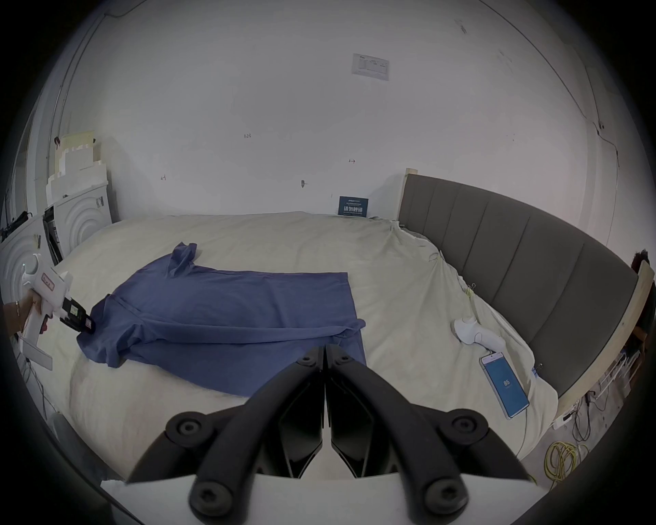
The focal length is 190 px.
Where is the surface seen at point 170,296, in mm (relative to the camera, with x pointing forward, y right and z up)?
(365, -380, -80)

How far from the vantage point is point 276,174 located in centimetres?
101.6

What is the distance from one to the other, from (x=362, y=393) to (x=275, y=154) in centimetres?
115.9

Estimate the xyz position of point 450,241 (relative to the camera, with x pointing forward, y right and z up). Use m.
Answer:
(0.598, 0.432, 0.075)

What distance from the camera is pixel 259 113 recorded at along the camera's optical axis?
2.740 feet

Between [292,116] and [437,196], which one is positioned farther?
[292,116]

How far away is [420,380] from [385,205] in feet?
3.49

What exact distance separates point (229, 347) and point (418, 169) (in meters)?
1.28

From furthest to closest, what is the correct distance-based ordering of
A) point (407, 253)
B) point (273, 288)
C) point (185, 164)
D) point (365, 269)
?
point (185, 164)
point (407, 253)
point (365, 269)
point (273, 288)

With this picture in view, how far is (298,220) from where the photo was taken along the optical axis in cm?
94.7

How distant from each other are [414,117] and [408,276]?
1027 millimetres

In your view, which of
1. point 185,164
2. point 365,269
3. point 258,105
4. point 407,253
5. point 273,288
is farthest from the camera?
point 185,164

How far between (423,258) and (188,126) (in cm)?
145.5

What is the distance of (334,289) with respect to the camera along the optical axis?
1.527ft

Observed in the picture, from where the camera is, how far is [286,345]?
31.9 cm

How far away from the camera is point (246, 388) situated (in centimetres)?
23.8

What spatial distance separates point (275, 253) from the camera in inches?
23.95

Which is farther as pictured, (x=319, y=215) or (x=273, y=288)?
(x=319, y=215)

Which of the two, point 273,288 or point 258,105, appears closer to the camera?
point 273,288

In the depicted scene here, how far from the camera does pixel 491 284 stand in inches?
15.77

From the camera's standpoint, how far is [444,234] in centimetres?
63.5

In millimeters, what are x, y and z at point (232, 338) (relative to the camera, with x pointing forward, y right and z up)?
(306, -171, -136)

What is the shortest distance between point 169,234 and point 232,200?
46.7cm
